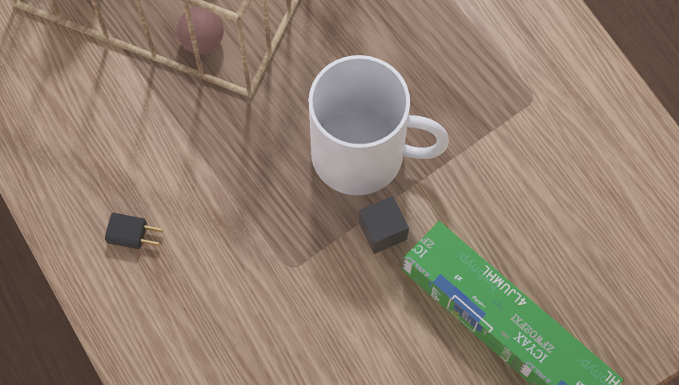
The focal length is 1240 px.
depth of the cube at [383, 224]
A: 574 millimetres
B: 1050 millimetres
B
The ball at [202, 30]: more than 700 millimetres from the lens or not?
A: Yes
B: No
A
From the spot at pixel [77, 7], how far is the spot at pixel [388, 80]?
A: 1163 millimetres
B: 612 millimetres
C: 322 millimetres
C
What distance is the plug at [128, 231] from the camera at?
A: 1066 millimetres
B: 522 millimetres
A
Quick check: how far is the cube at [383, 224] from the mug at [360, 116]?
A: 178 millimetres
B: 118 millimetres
B
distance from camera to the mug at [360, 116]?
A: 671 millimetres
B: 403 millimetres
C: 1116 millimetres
C
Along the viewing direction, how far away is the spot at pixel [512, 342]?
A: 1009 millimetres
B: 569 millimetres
A
